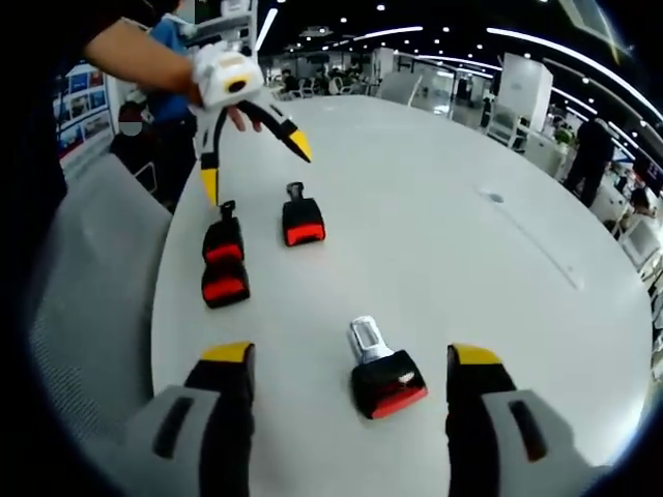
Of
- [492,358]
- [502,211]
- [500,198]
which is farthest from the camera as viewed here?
[500,198]

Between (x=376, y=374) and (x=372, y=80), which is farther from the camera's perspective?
(x=372, y=80)

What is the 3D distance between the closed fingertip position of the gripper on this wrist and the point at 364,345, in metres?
0.058

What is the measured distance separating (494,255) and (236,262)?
33.6 centimetres

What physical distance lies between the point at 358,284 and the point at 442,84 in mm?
6259

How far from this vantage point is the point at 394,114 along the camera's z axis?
2.917ft

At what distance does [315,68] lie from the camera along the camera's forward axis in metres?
4.366

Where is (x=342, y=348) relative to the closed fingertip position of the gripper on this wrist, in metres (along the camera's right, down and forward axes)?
(-0.004, 0.024, 0.056)

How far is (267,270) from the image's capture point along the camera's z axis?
0.794 feet

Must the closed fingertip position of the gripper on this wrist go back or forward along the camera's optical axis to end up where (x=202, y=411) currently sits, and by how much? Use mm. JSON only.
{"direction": "back", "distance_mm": 86}

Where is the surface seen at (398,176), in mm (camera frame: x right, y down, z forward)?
(111, -148, 403)

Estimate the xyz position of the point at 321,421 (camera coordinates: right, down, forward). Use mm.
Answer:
(-16, 136, 135)

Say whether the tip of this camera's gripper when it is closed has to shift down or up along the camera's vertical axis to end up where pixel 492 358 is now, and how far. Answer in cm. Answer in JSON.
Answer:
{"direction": "up", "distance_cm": 1.8}

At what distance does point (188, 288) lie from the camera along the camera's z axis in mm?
220

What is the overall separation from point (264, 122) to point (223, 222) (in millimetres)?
147

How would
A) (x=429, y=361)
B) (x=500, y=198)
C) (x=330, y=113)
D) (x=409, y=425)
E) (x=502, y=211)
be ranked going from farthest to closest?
1. (x=330, y=113)
2. (x=500, y=198)
3. (x=502, y=211)
4. (x=429, y=361)
5. (x=409, y=425)

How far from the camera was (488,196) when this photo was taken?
0.373m

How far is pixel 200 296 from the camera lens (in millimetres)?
214

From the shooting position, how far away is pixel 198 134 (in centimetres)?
20.0

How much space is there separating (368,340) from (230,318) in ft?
0.459

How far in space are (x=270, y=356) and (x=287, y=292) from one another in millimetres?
71

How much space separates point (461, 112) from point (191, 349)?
19.629ft

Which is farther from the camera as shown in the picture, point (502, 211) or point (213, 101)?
point (502, 211)

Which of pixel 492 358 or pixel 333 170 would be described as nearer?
pixel 492 358

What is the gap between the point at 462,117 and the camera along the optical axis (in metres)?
3.893

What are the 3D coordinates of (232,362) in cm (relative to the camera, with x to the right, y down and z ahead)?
(-4.3, 4.4, 7.1)

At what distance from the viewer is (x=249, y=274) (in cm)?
23.8
